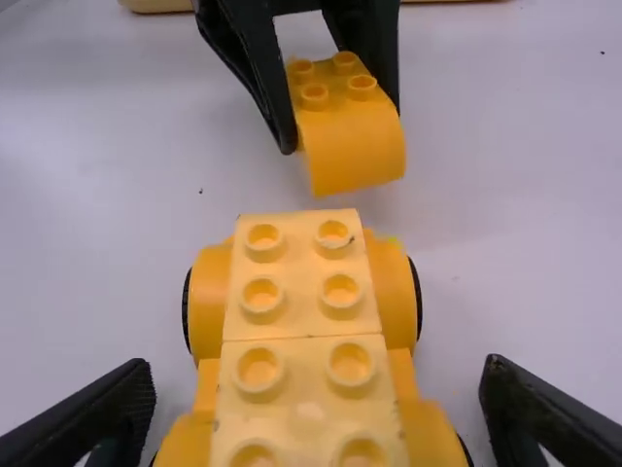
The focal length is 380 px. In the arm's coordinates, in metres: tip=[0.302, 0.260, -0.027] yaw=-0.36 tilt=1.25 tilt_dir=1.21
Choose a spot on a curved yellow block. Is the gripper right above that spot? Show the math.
Curved yellow block: at (350, 145)
Where the gripper would land: (314, 377)
Offset right in the picture ≈ 0.011 m
Offset up in the picture ≈ 0.061 m
Picture right, in the arm's axes = (cos(yaw), sin(yaw)) = (cos(-0.36), sin(-0.36)) = (0.936, -0.352)
Picture up, in the arm's axes = (-sin(yaw), cos(yaw)) = (0.352, 0.936)
Move = offset right · picture right + offset up · picture up = 0.011 · (0.936, -0.352) + 0.061 · (0.352, 0.936) = (0.032, 0.053) m
New position = tip + move = (0.302, 0.260) + (0.032, 0.053) = (0.334, 0.313) m
Distance to move = √(0.032² + 0.053²) = 0.062 m
Lined up (within 0.02 m)? 0.062 ≥ 0.02, so no
